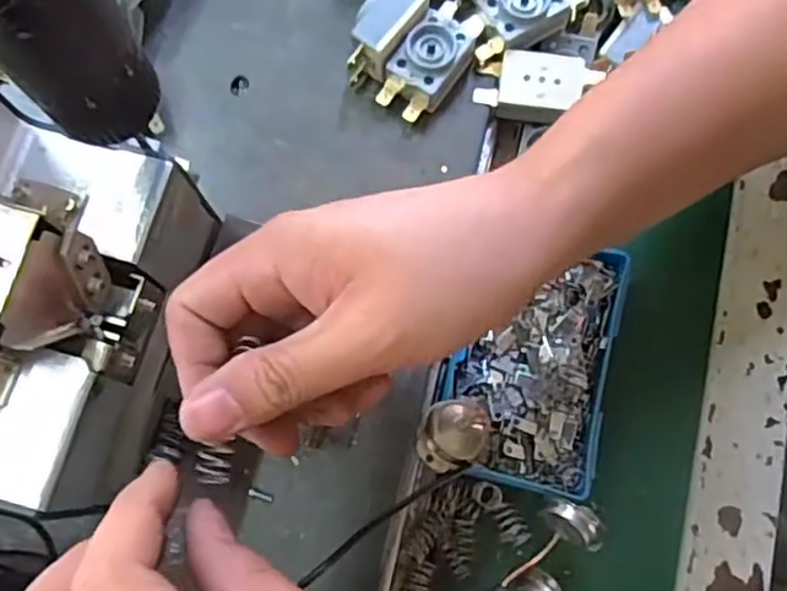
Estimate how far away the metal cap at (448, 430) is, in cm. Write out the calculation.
Endpoints: (452, 399), (452, 470)
True size ≈ 2.9 cm
Size in pixels = 470 − 399 = 71 px
Focal length ≈ 740 px
Depth = focal length × true size ÷ size in pixels = 740 × 2.9 ÷ 71 = 30.2 cm
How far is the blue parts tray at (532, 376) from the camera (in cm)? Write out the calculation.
Endpoints: (604, 250), (561, 498)
True size ≈ 11.5 cm
Size in pixels = √((604 − 561)² + (498 − 250)²) = 252 px
Depth = focal length × true size ÷ size in pixels = 740 × 11.5 ÷ 252 = 33.8 cm
